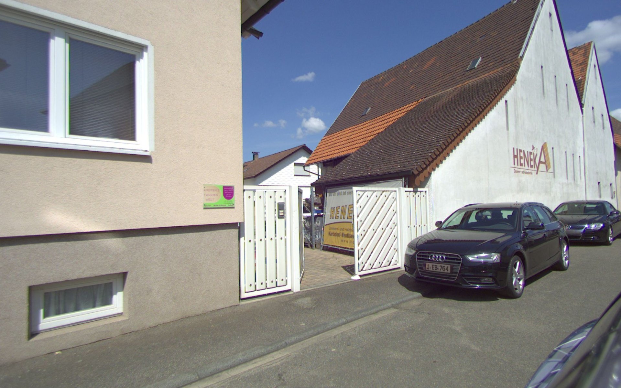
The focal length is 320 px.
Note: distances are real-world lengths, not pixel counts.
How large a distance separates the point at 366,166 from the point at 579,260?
219 inches

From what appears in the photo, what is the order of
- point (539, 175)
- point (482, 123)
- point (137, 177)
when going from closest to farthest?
point (137, 177)
point (482, 123)
point (539, 175)

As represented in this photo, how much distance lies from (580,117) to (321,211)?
1506 cm

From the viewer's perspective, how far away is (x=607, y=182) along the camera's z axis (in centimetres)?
1985

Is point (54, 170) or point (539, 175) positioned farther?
point (539, 175)

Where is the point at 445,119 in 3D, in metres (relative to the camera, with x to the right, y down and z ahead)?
(4.22, -2.06, 9.72)

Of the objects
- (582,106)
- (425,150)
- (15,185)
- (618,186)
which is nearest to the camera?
(15,185)

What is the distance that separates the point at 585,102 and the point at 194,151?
2079 cm

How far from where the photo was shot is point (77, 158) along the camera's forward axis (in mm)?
3597

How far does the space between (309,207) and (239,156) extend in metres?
6.26

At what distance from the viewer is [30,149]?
11.0ft

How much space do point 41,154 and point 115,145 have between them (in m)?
0.72

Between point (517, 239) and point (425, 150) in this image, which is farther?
point (425, 150)

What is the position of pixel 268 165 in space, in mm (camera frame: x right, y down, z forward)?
(-3500, -2227, 30142)

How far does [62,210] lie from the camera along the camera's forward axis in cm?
348

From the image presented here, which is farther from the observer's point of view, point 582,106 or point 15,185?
point 582,106

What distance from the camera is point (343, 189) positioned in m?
9.59

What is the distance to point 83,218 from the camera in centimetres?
361

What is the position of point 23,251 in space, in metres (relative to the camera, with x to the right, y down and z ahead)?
(-2.90, 0.60, 3.29)

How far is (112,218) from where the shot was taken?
12.5 ft

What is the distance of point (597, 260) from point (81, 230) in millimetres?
10149

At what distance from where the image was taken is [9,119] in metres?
3.51

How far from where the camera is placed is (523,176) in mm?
11234
